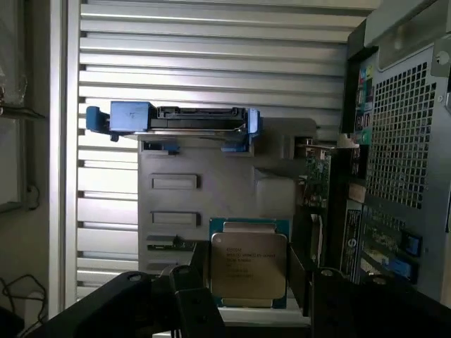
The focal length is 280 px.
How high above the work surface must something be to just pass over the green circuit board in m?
0.081
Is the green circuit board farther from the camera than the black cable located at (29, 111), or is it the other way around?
black cable
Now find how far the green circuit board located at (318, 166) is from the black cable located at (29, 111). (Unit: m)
0.571
